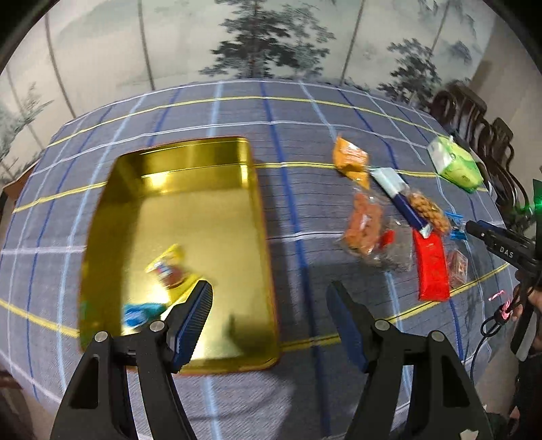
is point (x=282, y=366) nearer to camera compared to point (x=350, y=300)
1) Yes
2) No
2
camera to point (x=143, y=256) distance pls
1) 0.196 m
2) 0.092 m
1
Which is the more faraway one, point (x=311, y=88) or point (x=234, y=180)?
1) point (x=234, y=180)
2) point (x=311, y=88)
2
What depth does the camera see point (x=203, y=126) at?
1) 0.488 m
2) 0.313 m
2
